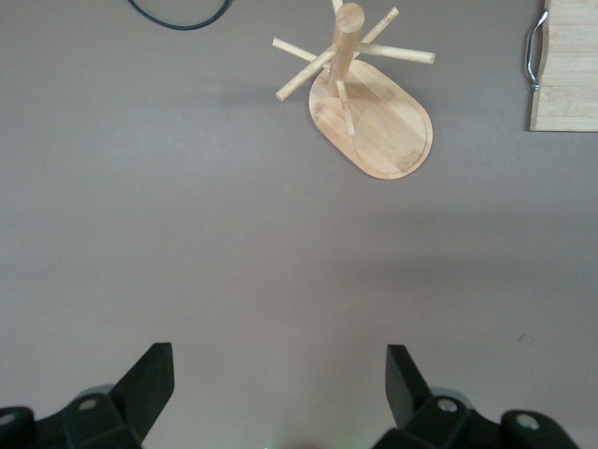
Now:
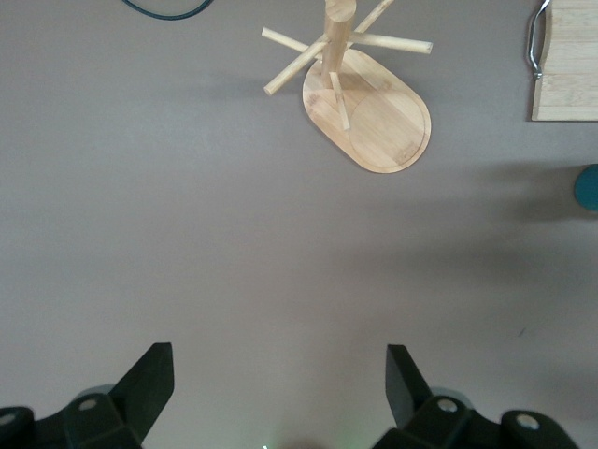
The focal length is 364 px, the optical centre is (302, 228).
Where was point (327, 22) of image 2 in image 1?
[336, 33]
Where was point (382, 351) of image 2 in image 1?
[382, 353]
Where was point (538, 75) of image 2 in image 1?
[536, 87]
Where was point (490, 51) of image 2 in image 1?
[489, 64]
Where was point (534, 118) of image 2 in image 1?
[533, 128]
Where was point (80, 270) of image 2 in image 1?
[89, 270]
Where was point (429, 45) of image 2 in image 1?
[432, 55]
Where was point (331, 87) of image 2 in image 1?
[337, 95]
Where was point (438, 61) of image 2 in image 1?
[440, 71]
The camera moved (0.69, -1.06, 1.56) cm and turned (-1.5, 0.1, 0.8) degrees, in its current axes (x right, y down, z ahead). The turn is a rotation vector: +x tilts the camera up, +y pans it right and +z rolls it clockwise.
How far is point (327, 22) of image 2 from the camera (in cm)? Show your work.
Match in image 1: (336, 33)
Lens distortion: small
With the camera's turn undone = (336, 33) rotated by (1.5, -0.1, -0.8) degrees = (333, 20)
Parallax in x = 333 - 327 = 6 px, too small to triangulate
Estimated depth: about 29.9 cm
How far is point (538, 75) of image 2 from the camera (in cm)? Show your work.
Match in image 1: (536, 87)
Lens distortion: small
With the camera's turn undone = (536, 87) rotated by (1.5, -0.1, -0.8) degrees = (536, 73)
Parallax in x = 536 - 538 = -2 px, too small to triangulate
Estimated depth: about 54.4 cm
